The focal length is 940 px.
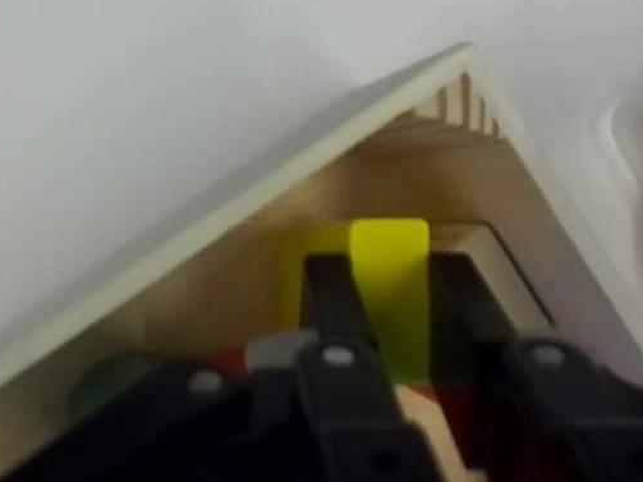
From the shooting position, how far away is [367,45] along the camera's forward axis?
0.24 meters

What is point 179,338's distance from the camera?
22.4cm

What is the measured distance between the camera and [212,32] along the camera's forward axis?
23.1cm

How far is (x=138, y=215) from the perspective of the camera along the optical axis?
8.89 inches

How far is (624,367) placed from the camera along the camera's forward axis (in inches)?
7.94

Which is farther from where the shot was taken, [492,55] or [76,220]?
[492,55]

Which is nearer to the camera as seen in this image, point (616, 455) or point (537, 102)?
point (616, 455)

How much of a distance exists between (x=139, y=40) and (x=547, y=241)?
0.11m

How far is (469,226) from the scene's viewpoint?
217 mm

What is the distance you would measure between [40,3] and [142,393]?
13.5cm

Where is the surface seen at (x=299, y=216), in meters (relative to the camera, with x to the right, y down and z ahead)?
(-0.006, -0.006, 0.232)

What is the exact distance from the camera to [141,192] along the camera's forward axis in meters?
0.23

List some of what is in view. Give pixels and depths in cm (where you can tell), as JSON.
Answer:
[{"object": "wooden box", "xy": [156, 258]}, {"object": "yellow block", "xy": [391, 242], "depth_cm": 17.0}]

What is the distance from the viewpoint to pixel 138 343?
22.2 centimetres

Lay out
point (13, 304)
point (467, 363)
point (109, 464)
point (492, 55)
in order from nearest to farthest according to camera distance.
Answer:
point (109, 464) < point (467, 363) < point (13, 304) < point (492, 55)

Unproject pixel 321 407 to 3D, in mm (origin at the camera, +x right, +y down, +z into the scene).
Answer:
(0, 20, 116)

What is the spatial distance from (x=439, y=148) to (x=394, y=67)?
43 millimetres

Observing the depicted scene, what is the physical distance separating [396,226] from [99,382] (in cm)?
8.6
